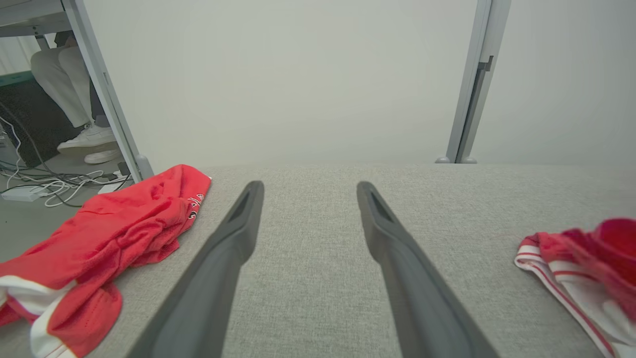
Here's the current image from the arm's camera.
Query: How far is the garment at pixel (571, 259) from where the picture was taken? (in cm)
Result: It's 17.7 cm away.
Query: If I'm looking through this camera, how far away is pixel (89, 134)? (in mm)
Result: About 1268 mm from the camera.
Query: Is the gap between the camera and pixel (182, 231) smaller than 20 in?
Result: yep
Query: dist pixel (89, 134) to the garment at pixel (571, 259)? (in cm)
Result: Straight line: 182.3 cm.
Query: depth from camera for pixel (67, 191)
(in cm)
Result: Close to 107.3 cm.
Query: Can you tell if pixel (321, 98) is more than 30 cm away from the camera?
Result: yep
